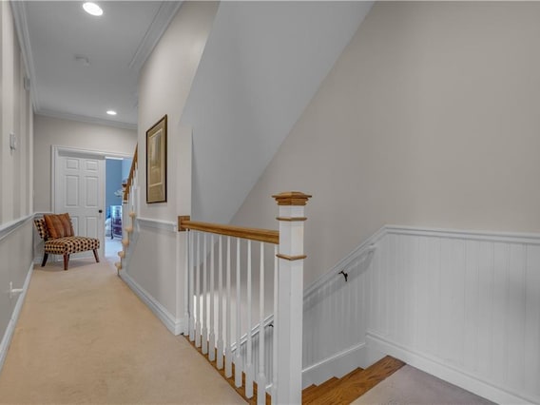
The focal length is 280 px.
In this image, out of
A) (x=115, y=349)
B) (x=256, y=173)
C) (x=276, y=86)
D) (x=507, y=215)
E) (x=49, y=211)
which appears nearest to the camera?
(x=507, y=215)

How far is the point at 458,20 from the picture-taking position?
70.9 inches

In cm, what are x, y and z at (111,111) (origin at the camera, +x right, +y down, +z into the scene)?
(-269, -154, 456)

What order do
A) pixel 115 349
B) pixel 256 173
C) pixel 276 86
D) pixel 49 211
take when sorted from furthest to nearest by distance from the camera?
1. pixel 49 211
2. pixel 256 173
3. pixel 276 86
4. pixel 115 349

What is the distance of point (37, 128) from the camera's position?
445cm

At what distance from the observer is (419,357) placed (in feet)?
6.26

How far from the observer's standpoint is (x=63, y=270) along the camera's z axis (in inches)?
157

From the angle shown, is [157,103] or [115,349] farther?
[157,103]

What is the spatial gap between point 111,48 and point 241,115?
1645mm

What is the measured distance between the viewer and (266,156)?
2.98 metres

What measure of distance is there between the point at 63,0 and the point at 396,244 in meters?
3.26

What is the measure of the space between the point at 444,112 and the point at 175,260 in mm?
2256

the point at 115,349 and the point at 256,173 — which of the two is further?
the point at 256,173

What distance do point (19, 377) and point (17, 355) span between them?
33 cm

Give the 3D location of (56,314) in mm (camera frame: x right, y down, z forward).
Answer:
(-1972, 1030, 2460)

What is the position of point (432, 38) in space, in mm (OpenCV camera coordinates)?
(1094, -1111, 1916)

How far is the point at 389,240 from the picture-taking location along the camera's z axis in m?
2.12

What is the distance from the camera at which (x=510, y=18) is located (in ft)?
5.29

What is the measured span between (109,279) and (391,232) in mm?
3542

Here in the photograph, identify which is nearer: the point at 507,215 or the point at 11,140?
the point at 507,215

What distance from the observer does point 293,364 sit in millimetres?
1282

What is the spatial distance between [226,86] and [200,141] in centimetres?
53

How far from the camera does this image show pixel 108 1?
7.16ft
